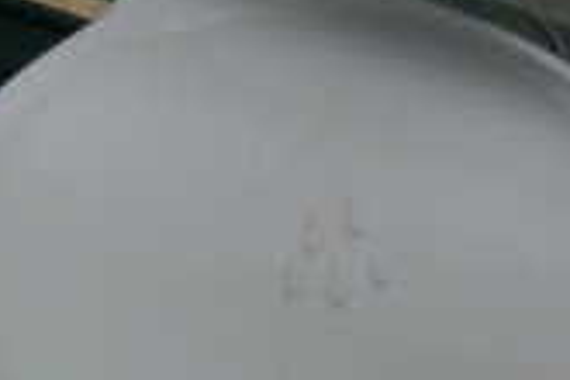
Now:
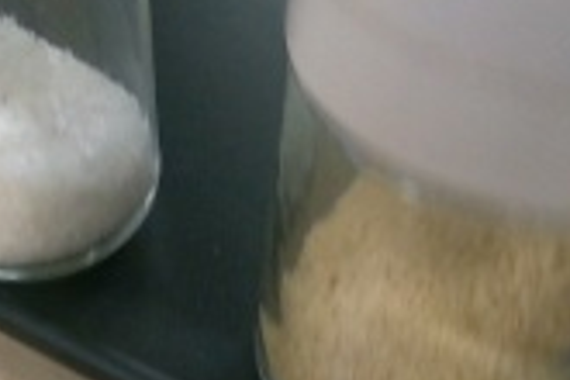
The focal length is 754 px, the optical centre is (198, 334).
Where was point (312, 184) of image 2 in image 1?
moved
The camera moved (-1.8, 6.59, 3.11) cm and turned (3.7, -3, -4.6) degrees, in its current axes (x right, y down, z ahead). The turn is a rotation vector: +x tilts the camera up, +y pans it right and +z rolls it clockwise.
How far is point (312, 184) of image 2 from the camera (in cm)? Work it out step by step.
In image 1: it moved, so can't triangulate
Depth: about 10.5 cm
